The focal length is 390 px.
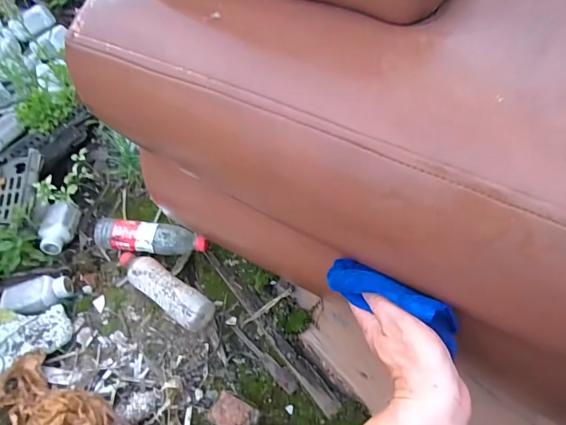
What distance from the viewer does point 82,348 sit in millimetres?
723

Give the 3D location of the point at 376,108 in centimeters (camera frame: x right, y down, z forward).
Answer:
(7.1, -7.8, 29.6)

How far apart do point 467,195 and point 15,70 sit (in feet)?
3.33

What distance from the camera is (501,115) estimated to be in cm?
27.9

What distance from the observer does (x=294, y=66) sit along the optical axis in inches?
12.77

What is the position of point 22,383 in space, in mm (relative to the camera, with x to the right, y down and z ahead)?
(-445, 292, 671)

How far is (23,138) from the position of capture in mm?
933

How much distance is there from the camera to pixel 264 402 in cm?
70.7

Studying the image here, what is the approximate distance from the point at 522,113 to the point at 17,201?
965mm

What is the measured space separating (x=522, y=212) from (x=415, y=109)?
102 millimetres

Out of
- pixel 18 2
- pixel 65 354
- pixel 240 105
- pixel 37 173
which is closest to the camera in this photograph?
pixel 240 105

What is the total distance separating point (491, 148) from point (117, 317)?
74.2 centimetres

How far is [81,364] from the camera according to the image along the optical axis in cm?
70.2

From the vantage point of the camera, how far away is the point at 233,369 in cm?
73.6

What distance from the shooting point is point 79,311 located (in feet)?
2.61

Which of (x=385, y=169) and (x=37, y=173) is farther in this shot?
(x=37, y=173)

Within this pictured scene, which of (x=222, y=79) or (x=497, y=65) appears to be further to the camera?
(x=222, y=79)

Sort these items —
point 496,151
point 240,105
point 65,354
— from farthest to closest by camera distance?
point 65,354 > point 240,105 > point 496,151

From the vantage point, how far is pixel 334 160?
1.045 ft

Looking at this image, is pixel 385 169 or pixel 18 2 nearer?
pixel 385 169

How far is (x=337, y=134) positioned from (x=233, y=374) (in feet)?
1.89

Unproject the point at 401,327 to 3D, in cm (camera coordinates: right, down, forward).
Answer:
(10.0, 9.6, 33.0)

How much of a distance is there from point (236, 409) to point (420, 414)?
1.440ft
